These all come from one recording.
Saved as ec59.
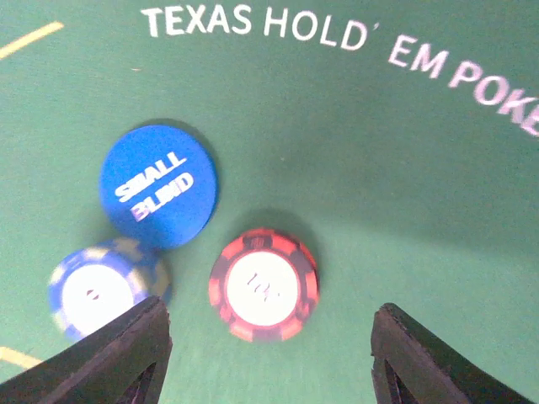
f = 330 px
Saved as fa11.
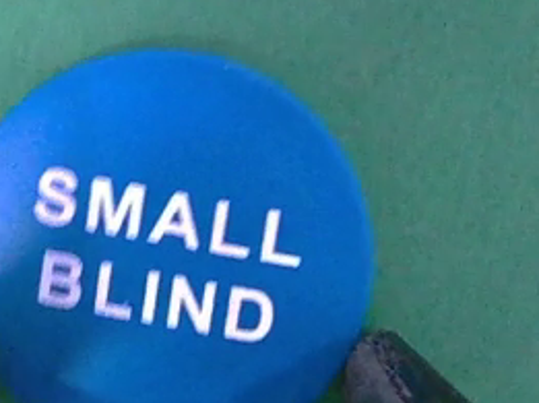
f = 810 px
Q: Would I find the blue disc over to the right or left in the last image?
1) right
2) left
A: 2) left
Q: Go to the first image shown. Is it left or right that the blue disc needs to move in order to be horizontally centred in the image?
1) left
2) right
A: 2) right
